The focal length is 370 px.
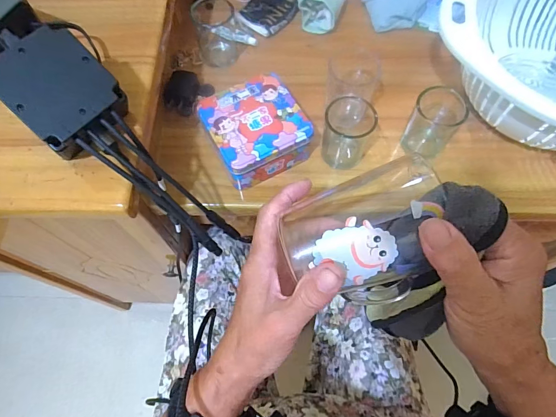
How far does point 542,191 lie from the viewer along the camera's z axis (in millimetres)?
413

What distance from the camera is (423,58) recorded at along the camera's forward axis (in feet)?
1.632

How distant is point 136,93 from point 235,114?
0.103 metres

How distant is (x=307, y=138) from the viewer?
1.300 ft

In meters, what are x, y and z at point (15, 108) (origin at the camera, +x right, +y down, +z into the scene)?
(-0.196, -0.075, 0.273)

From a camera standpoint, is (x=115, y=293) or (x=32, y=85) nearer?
(x=32, y=85)

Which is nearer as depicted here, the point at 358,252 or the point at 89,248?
the point at 358,252

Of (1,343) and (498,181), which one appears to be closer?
(498,181)

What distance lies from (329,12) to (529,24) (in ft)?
0.825

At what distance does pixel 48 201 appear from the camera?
31.3 cm

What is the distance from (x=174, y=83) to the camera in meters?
0.460

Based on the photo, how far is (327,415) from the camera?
1.388 ft

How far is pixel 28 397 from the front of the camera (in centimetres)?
98.8

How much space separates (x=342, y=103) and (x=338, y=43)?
0.119 metres

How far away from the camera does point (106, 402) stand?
3.364 ft

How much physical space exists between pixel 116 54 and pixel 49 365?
99.8cm

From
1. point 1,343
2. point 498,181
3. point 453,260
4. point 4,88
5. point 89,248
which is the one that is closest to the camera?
point 453,260

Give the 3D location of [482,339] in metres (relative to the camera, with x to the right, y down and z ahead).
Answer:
(0.125, 0.080, 0.230)

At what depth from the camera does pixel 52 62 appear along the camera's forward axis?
0.944 feet

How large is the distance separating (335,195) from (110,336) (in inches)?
40.13

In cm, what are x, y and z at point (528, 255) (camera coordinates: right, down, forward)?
(14.6, 2.7, 22.0)

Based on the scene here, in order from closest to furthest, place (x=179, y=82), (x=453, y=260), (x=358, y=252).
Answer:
(x=453, y=260) → (x=358, y=252) → (x=179, y=82)

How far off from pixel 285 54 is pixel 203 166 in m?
0.201
